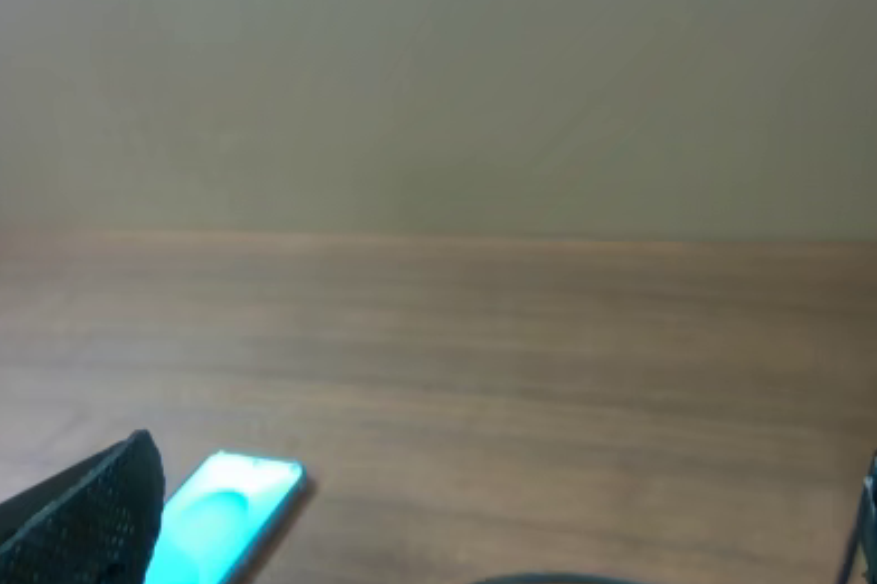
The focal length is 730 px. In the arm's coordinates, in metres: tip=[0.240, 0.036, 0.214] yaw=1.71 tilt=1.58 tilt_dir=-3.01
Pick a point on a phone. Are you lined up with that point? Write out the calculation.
Phone: at (240, 495)
Spot straight below the gripper: below the picture
Gap right in the picture ≈ -0.173 m
Gap up in the picture ≈ 0.230 m
Picture right, in the arm's axes = (cos(yaw), sin(yaw)) = (cos(1.71), sin(1.71)) = (-0.139, 0.990)
Picture up, in the arm's axes = (-sin(yaw), cos(yaw)) = (-0.990, -0.139)
Move = gap right × picture right + gap up × picture up = -0.173 × (-0.139, 0.990) + 0.230 × (-0.990, -0.139) = (-0.204, -0.203) m
Goal = tip + move = (0.240, 0.036) + (-0.204, -0.203) = (0.036, -0.167) m
Distance to move = √((-0.204)² + (-0.203)²) = 0.288 m
Lined up (within 0.02 m)? 0.288 ≥ 0.02, so no
